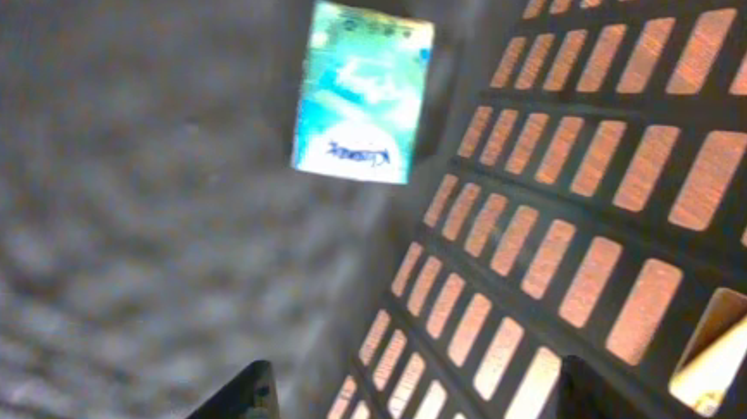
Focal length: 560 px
Measure the width of the green packet near (x=368, y=61) from the image. In cm, please. Answer: Approximately 5.2 cm.
How far does the green packet near (x=368, y=61) lie from the point of view of this shot? In cm, please. Answer: Approximately 24.0 cm.
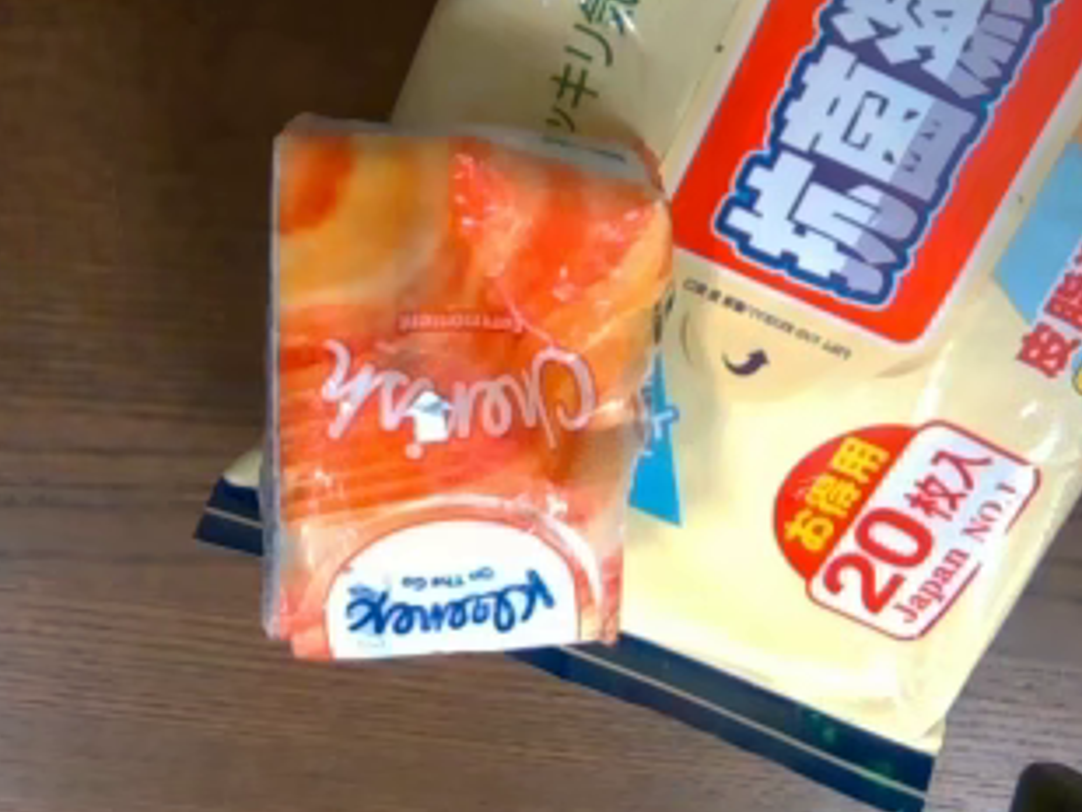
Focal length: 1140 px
Measure the width of the small orange packet near (x=474, y=243) from the image. In cm, please. Answer: Approximately 5.2 cm.
How far does the small orange packet near (x=474, y=243) lie from the point of view of this shot? In cm, please. Answer: Approximately 14.8 cm.
